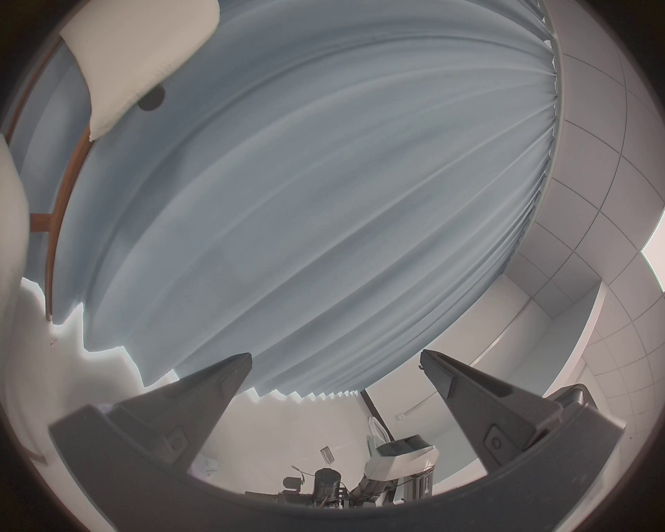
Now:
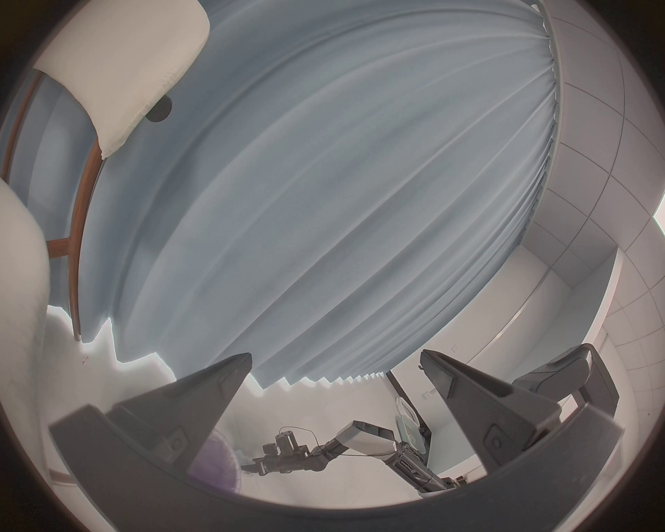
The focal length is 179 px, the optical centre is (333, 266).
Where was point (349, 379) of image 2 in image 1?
[322, 395]
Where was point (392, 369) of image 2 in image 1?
[366, 388]
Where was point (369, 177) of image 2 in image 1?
[357, 195]
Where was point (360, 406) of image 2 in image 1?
[331, 424]
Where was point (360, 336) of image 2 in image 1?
[335, 353]
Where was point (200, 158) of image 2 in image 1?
[190, 153]
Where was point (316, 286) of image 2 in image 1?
[293, 298]
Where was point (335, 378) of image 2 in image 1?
[307, 393]
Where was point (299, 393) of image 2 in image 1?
[268, 406]
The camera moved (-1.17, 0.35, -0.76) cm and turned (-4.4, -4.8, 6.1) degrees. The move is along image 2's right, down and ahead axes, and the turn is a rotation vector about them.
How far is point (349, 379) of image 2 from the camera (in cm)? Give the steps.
Same point in image 1: (322, 395)
Lens distortion: too large to triangulate
Estimated depth ~ 148.0 cm
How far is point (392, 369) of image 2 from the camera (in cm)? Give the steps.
Same point in image 1: (366, 388)
Lens distortion: too large to triangulate
Estimated depth ~ 219.6 cm
